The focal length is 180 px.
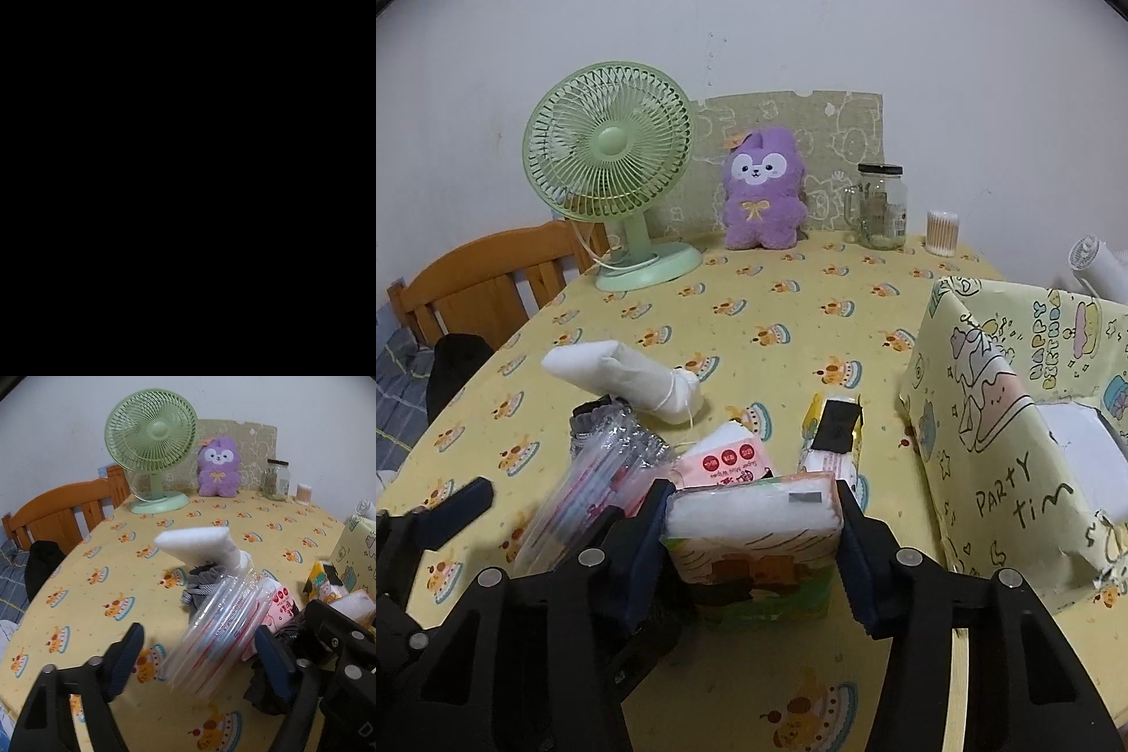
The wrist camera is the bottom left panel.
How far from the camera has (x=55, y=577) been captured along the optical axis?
0.836 feet

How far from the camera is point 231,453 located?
48.7cm

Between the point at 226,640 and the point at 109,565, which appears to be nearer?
the point at 226,640

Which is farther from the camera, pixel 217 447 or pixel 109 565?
pixel 217 447

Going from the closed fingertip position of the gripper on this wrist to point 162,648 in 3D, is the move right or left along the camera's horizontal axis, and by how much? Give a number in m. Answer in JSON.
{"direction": "left", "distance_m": 0.031}

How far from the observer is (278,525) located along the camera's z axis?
351 mm

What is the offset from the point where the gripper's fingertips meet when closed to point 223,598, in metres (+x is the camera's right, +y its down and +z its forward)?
(0.020, -0.020, 0.003)

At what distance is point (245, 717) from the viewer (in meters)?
0.09

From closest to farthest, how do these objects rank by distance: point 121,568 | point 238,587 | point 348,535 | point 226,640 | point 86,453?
point 226,640, point 238,587, point 348,535, point 121,568, point 86,453

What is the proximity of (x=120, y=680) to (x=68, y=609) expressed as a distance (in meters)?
0.18

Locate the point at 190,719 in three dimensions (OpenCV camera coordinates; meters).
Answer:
(0.000, 0.114, 0.095)

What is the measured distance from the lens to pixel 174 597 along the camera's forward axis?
0.664ft

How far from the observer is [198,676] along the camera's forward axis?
0.11 metres

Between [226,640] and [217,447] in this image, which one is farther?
[217,447]

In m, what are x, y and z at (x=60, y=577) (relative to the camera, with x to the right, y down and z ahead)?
(-0.225, 0.018, 0.253)

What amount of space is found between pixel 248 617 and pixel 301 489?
58.2 cm

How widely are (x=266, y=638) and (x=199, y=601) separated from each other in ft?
0.24

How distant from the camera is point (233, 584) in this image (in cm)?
13.5

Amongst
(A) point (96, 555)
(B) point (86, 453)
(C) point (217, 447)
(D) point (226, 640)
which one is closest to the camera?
(D) point (226, 640)

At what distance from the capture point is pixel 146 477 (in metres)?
0.62

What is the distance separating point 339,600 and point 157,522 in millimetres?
372

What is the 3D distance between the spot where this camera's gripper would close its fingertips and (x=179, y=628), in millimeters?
47

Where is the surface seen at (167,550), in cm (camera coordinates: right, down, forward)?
(-1.9, -1.3, 17.3)

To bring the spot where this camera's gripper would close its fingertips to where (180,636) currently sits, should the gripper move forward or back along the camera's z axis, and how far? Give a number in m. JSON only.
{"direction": "forward", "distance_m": 0.032}

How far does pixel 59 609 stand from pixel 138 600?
0.400 ft

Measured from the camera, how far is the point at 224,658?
0.11 meters

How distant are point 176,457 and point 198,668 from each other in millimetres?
430
